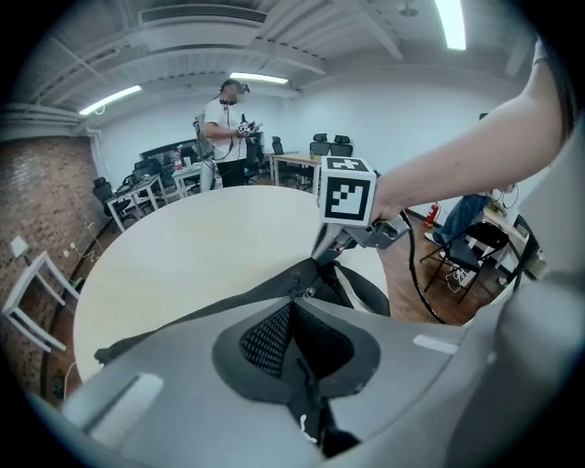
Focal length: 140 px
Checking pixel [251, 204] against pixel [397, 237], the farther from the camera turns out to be pixel [251, 204].
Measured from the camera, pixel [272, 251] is 34.7 cm away.
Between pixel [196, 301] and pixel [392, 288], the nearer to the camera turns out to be pixel [196, 301].
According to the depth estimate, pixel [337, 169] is 17.2 cm from the camera.
